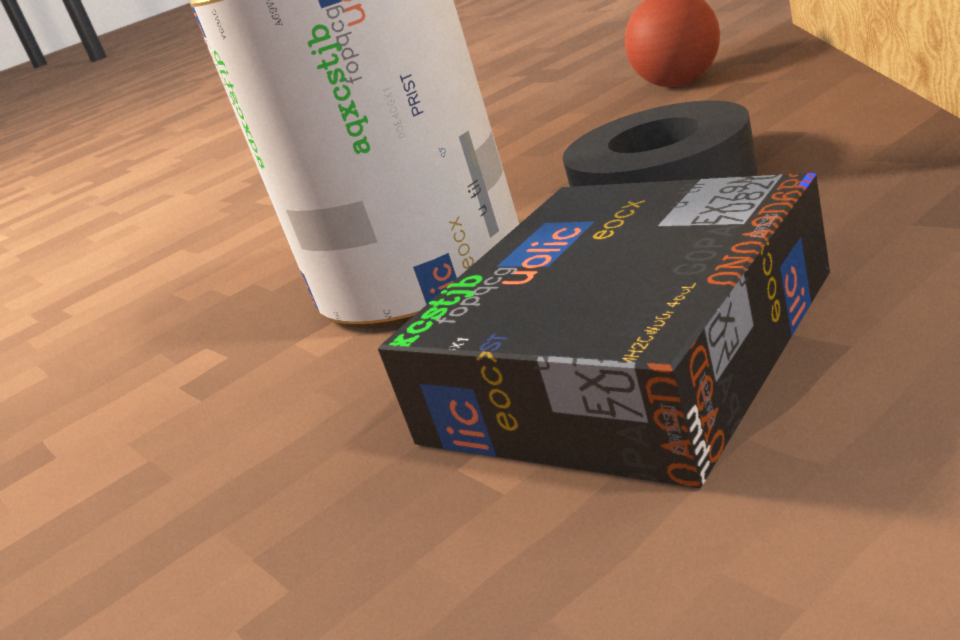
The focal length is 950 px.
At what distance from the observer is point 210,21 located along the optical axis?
26.2 centimetres

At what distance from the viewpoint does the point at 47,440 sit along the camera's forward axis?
0.970 feet

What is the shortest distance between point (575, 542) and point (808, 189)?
0.350ft

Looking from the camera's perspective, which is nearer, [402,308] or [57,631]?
[57,631]

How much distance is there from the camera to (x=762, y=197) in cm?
22.8

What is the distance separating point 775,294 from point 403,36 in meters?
0.122

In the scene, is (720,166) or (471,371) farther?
(720,166)

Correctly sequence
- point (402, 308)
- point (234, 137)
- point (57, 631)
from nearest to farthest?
1. point (57, 631)
2. point (402, 308)
3. point (234, 137)

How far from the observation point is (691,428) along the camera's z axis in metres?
0.180

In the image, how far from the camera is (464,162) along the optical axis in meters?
0.280

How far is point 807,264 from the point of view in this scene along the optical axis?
23.0 centimetres

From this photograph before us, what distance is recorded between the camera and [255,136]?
27.7 cm

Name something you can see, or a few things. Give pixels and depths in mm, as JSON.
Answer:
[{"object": "ball", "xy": [672, 40], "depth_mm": 412}, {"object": "box", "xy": [617, 326], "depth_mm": 192}]

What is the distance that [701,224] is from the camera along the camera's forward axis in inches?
8.83

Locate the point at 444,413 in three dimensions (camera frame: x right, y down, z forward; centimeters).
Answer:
(-0.8, 2.1, 21.6)

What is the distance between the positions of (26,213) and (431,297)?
1.459 feet

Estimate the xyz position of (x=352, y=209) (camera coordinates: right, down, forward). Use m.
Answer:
(-0.037, -0.032, 0.274)

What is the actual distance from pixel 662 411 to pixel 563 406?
0.023 m
